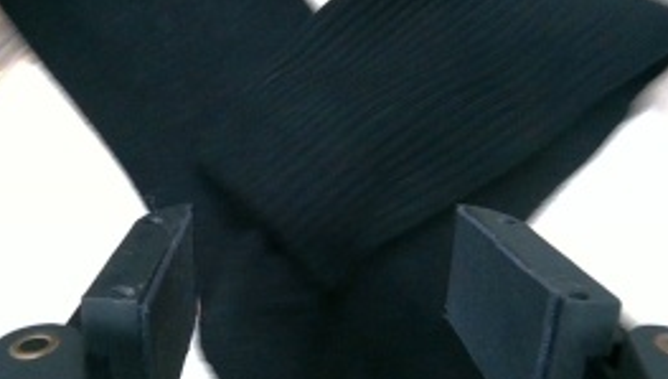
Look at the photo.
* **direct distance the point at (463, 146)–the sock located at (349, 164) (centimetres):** 3
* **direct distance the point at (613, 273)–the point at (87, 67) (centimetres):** 17
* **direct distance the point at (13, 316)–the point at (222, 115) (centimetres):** 9
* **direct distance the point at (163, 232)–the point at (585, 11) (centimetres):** 14
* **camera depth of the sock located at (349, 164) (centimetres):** 16
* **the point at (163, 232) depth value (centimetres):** 9
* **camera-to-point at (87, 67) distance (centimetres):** 17
